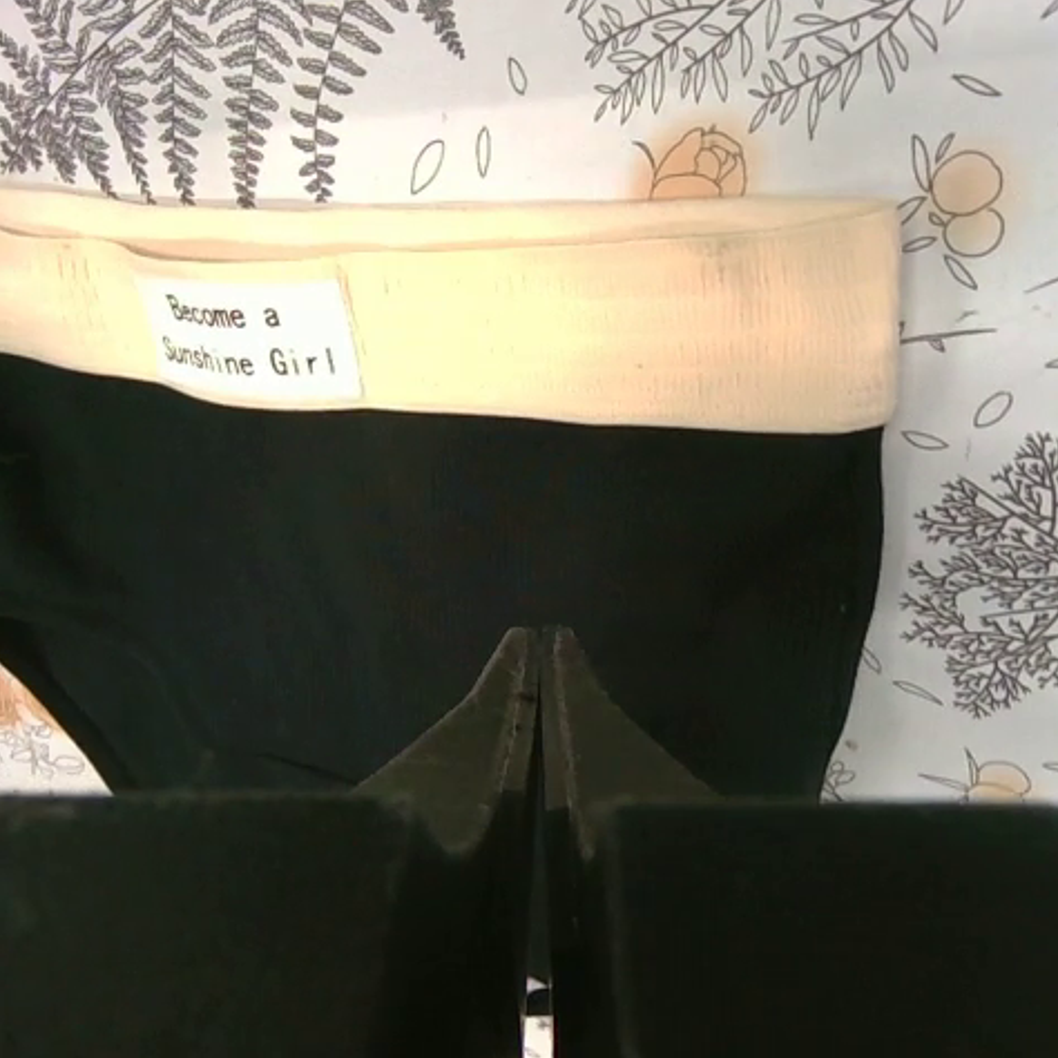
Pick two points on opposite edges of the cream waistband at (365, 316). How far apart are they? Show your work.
True span ≈ 4.5 cm
Endpoints: (364, 408), (367, 207)
Span in pixels = √((367 - 364)² + (408 - 207)²) = 201 px
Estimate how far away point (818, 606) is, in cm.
17.5
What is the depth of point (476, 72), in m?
0.164
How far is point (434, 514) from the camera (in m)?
0.206
